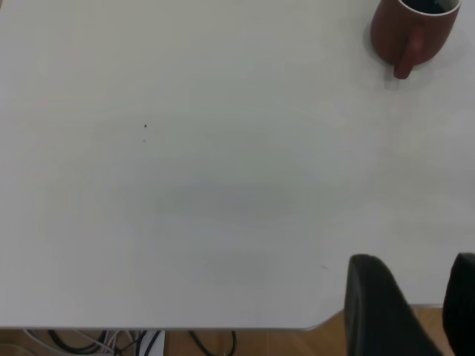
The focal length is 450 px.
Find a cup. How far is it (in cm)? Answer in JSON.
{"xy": [416, 30], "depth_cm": 51.7}
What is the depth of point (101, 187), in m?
0.498
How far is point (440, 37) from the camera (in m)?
0.532
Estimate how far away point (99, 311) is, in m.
0.443
